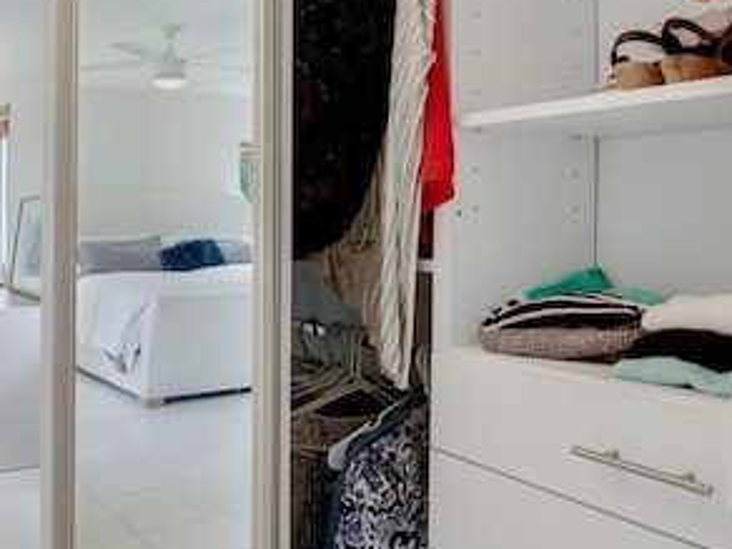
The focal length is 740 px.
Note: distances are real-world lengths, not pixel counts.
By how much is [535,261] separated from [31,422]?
3136mm

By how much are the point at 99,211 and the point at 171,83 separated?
1.41 ft

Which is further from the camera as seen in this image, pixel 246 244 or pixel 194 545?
pixel 194 545

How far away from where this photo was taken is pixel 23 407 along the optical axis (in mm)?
3530

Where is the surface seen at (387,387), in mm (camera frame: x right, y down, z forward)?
(31, 224, 1564)

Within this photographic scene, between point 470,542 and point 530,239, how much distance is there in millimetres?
456

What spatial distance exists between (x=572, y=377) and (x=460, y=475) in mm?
248

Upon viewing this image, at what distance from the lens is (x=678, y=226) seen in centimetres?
122

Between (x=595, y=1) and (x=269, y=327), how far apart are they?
0.76 metres

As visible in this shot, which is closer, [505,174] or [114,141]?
[505,174]

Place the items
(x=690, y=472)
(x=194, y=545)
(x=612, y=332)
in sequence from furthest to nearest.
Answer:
(x=194, y=545) > (x=612, y=332) > (x=690, y=472)

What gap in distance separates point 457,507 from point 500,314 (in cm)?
28

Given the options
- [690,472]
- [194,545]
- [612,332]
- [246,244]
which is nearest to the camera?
[690,472]

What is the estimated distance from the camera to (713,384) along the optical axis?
0.90m

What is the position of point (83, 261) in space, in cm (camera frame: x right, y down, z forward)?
(-75, -3, 187)

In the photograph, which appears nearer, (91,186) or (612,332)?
(612,332)

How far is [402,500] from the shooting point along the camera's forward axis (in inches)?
50.2

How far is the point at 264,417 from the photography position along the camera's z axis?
124 centimetres

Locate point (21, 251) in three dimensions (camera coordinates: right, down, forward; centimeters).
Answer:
(-222, -14, 447)

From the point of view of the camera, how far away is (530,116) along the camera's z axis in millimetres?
1033

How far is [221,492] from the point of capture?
4.81 feet

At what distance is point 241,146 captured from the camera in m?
1.31

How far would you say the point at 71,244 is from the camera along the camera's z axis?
75.2 inches
